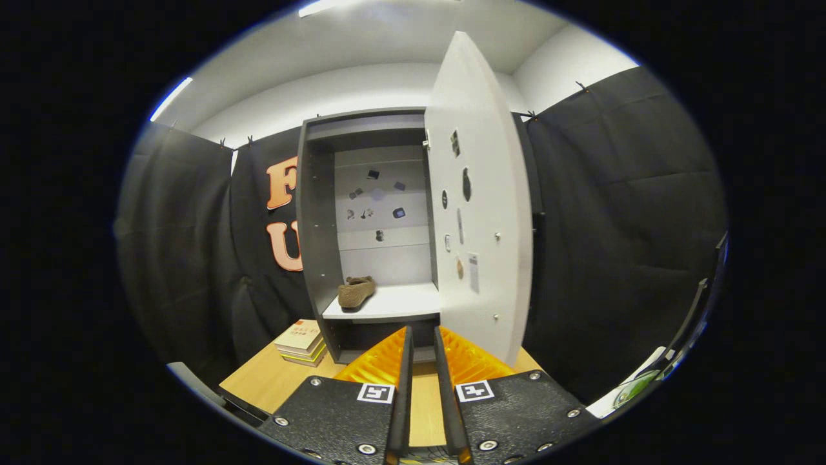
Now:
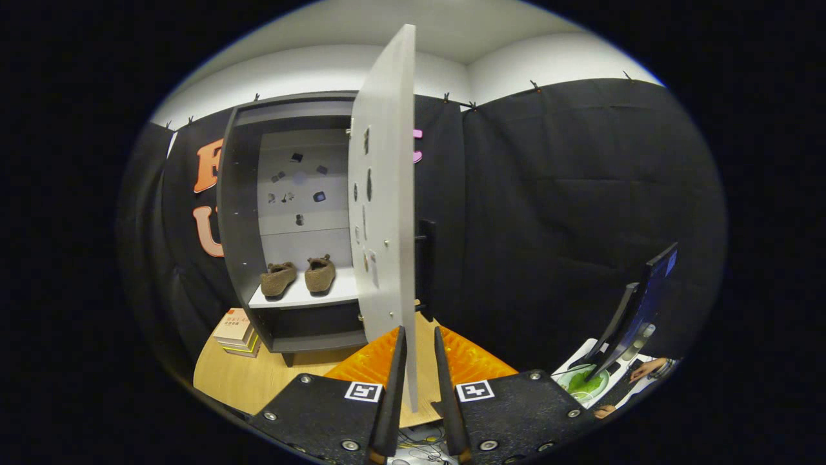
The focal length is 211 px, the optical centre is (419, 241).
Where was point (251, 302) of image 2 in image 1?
[326, 313]
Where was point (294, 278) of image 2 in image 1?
[373, 292]
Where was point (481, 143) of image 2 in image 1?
[550, 152]
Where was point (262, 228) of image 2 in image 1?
[341, 243]
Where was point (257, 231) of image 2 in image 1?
[335, 245]
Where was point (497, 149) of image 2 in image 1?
[567, 156]
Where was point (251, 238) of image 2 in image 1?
[329, 251]
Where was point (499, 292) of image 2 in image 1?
[580, 308]
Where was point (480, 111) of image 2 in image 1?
[541, 119]
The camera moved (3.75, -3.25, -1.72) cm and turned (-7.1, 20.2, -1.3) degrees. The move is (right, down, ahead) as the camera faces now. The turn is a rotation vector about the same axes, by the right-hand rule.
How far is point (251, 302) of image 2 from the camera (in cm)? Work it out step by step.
In image 1: (326, 313)
Lens distortion: too large to triangulate
Estimated depth: about 42.8 cm
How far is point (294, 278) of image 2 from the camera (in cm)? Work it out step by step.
In image 1: (373, 292)
Lens distortion: too large to triangulate
Estimated depth: about 60.7 cm
